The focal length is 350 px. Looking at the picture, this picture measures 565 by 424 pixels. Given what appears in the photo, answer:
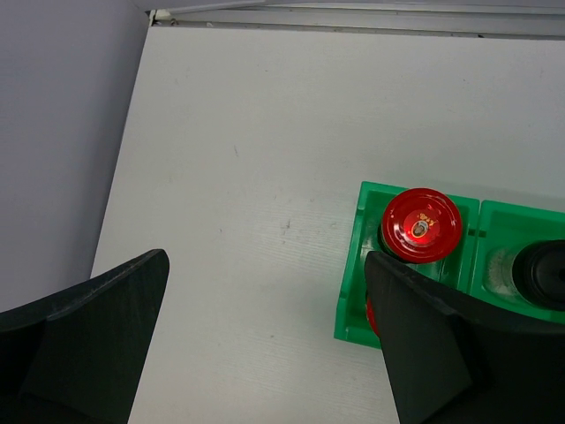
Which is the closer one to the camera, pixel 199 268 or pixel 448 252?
pixel 448 252

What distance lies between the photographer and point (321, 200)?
0.459 m

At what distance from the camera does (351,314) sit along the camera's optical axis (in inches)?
15.28

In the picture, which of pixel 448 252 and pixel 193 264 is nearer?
pixel 448 252

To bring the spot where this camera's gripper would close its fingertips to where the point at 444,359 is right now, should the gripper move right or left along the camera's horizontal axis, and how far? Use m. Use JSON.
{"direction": "right", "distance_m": 0.044}

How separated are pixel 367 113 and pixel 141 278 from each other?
1.350ft

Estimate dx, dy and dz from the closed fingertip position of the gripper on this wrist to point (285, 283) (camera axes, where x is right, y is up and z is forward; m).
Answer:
(0.014, -0.070, 0.305)

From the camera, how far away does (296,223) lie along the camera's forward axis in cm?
46.3

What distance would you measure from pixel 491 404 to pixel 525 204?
423mm

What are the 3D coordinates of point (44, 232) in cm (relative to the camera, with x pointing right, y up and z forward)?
(-32.6, -2.1, 47.4)

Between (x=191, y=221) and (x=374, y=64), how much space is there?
337mm

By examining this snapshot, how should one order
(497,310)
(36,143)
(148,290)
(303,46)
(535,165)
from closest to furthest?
1. (497,310)
2. (148,290)
3. (535,165)
4. (36,143)
5. (303,46)

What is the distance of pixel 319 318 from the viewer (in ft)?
1.440

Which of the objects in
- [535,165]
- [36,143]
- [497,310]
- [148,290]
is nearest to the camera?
[497,310]

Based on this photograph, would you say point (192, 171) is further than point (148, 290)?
Yes

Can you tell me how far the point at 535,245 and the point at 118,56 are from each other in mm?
618

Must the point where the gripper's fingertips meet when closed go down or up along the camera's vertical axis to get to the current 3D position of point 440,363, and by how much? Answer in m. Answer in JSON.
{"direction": "down", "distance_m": 0.018}

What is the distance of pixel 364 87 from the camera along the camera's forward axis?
1.536 feet

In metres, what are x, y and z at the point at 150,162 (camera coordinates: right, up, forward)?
(-0.197, 0.085, 0.527)

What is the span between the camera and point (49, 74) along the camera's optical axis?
1.463 feet

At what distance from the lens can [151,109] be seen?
541 mm

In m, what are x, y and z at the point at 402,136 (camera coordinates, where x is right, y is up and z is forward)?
(0.160, 0.106, 0.447)

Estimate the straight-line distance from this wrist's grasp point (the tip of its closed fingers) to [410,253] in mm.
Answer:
188

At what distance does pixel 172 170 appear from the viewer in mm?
517

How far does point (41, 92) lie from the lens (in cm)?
43.8

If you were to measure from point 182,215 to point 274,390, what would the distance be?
0.270m

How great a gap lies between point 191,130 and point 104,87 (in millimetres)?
159
